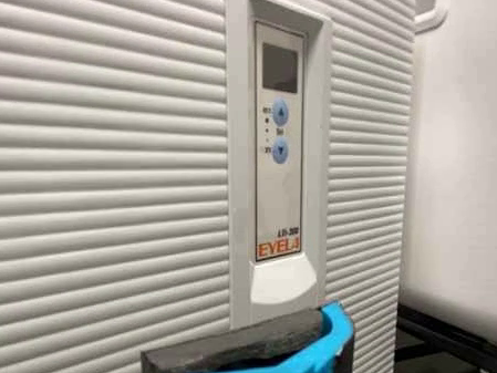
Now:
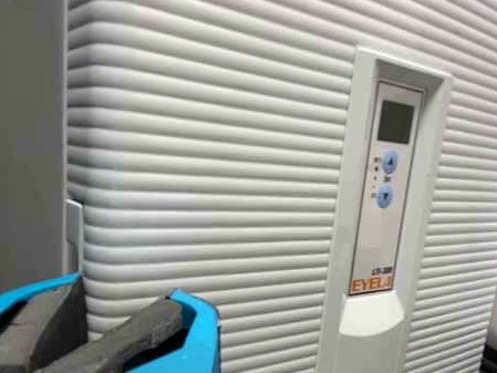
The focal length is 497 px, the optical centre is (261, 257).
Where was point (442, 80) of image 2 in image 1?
[321, 23]
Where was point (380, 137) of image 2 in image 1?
[265, 85]
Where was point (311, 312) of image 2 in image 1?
[217, 283]
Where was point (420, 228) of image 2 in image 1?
[320, 183]
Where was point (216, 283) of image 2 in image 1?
[97, 259]
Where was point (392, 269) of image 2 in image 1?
[298, 230]
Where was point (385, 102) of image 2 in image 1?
[266, 45]
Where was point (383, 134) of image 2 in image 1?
[268, 82]
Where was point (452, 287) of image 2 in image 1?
[359, 244]
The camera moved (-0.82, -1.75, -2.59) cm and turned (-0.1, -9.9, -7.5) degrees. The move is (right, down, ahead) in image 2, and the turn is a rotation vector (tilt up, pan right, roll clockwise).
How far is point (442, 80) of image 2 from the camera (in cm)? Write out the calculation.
Same point in image 1: (321, 23)
Lens distortion: small
With the camera's turn undone = (321, 23) rotated by (0.1, 9.9, 7.5) degrees = (443, 28)
Disparity in y = 28 - 80 = -52 px
Pixels from centre = 28 - 257 = -229 px
Depth = (focal length × move down - pixels from centre × move ahead) / disparity = (497 × (-1.75) - (-229) × (-2.59)) / (-52) = (-869.75 - 593.11) / (-52) = -1462.86 / (-52) = 28.1 cm
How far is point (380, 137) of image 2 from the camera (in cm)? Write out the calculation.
Same point in image 1: (265, 85)
Lens distortion: small
With the camera's turn undone = (265, 85) rotated by (0.1, 9.9, 7.5) degrees = (375, 88)
Disparity in y = 88 - 137 = -49 px
Pixels from centre = 88 - 257 = -169 px
Depth = (focal length × move down - pixels from centre × move ahead) / disparity = (497 × (-1.75) - (-169) × (-2.59)) / (-49) = (-869.75 - 437.71) / (-49) = -1307.46 / (-49) = 26.7 cm
